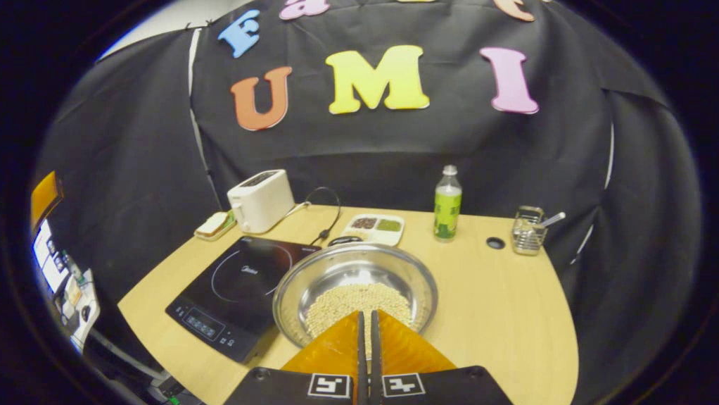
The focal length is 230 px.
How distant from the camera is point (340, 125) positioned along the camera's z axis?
79.4 cm

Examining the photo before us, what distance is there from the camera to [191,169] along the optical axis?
850mm

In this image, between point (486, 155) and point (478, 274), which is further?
point (486, 155)

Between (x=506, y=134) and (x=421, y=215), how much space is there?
1.441ft

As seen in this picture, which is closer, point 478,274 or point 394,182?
point 478,274

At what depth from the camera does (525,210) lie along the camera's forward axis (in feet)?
1.600

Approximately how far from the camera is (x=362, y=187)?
0.861 metres

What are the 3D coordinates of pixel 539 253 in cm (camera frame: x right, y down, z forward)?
(47.1, 13.4, 43.5)

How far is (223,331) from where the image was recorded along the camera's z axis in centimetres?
26.9

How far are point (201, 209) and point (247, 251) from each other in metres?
0.708

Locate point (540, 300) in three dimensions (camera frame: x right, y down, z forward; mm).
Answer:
(368, 211, 304)

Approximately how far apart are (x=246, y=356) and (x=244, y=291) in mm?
155

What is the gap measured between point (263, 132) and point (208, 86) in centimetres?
45.2

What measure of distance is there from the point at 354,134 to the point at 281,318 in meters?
0.703

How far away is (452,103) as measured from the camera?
644 millimetres

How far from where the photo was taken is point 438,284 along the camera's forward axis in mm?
410

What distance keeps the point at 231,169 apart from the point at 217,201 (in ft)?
0.740

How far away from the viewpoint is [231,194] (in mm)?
597

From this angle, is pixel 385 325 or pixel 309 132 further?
pixel 309 132

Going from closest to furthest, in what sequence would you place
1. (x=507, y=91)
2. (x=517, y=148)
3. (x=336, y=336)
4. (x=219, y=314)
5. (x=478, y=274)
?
(x=336, y=336)
(x=219, y=314)
(x=478, y=274)
(x=507, y=91)
(x=517, y=148)

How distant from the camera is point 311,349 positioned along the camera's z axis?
8.6 centimetres

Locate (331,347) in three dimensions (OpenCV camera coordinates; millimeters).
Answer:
(-15, 81, 90)

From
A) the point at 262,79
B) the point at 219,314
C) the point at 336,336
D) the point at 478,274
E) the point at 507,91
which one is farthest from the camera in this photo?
the point at 262,79
